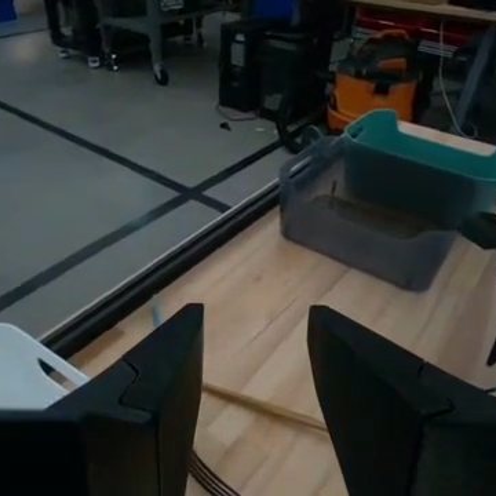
the grey bin at (382, 241) sideways correction: Right by 15 cm
